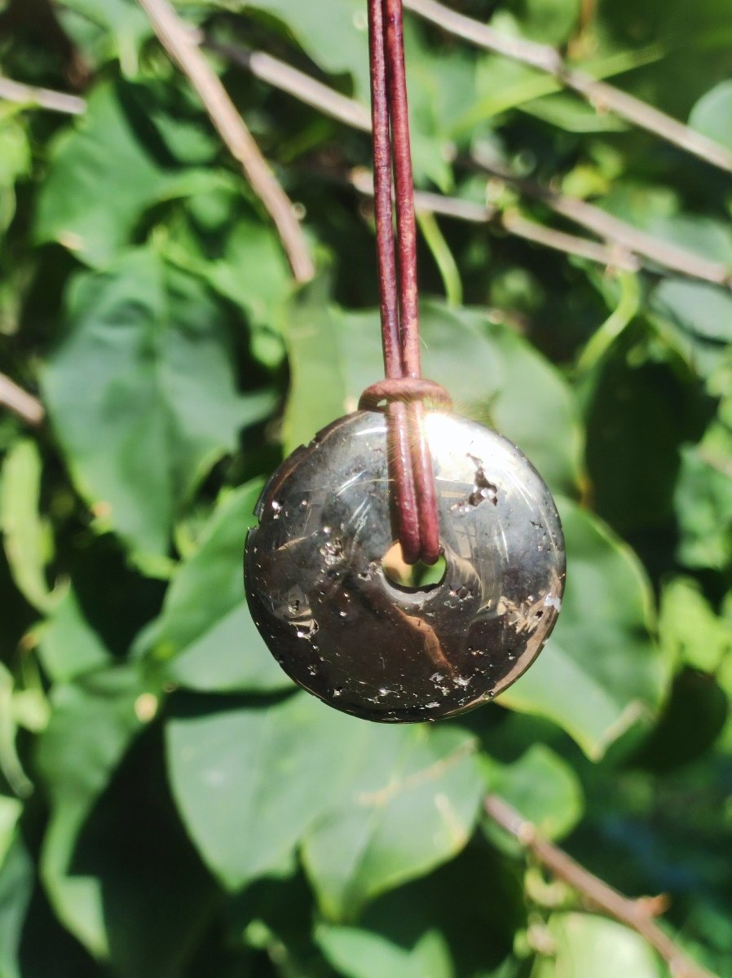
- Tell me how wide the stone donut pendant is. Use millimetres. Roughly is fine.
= 30
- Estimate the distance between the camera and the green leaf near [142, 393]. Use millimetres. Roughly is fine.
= 221
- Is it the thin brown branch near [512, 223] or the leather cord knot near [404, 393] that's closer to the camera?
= leather cord knot
